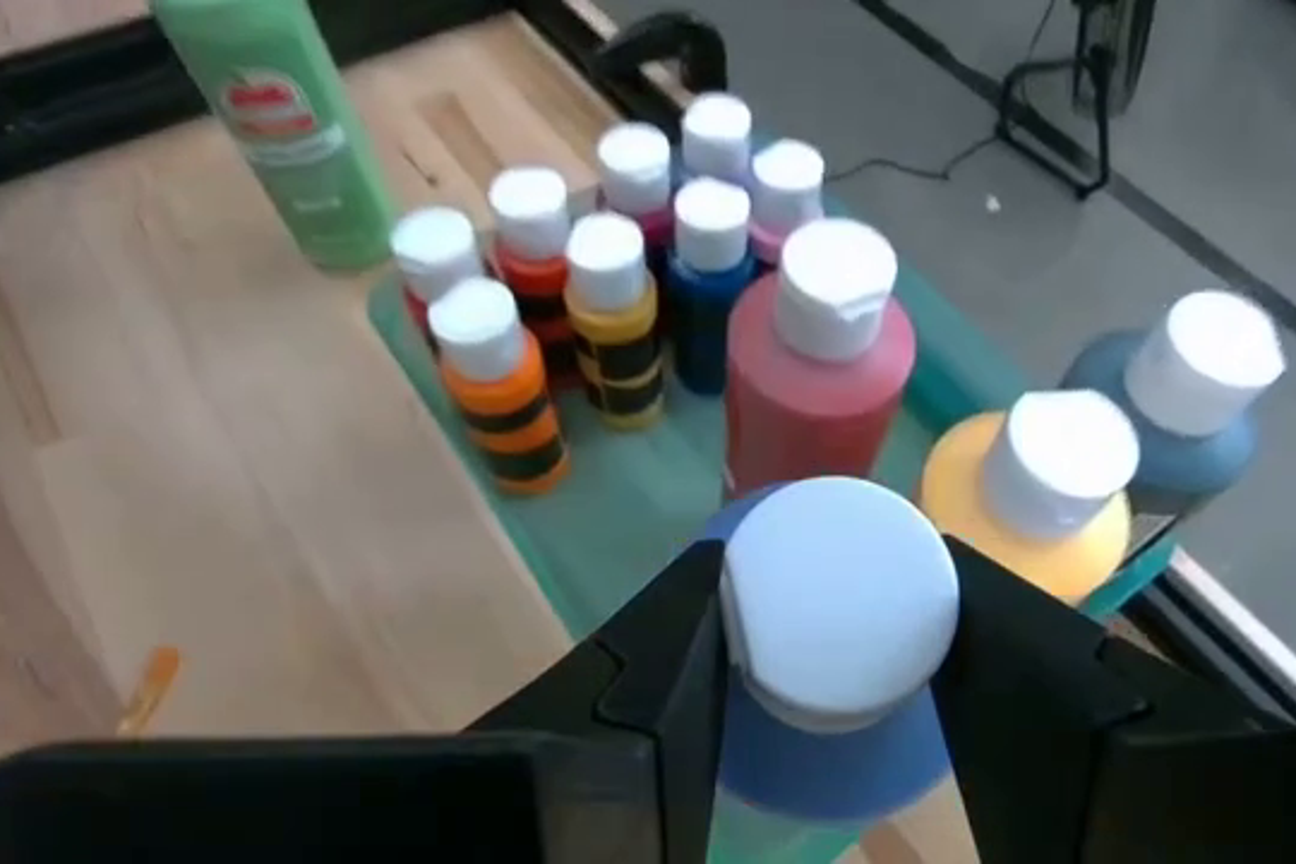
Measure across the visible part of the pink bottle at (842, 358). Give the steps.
Real size ~ 4.7 cm
Edges: (728, 358), (913, 358)
Size in the image = 913 - 728 = 185 px
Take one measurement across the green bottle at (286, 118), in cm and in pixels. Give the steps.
Real size ~ 4.6 cm
Edges: (242, 145), (341, 87)
Size in the image = sqrt((341 - 242)**2 + (145 - 87)**2) = 115 px
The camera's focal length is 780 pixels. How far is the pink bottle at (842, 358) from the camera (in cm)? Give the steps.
Depth = focal length * real size / size in the image = 780 * 4.7 / 185 = 19.8 cm
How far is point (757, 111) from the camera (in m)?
1.756
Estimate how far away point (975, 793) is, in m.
0.083
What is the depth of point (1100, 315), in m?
1.505
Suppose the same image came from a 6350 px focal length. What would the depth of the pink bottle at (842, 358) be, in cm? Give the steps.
Depth = focal length * real size / size in the image = 6350 * 4.7 / 185 = 161.3 cm
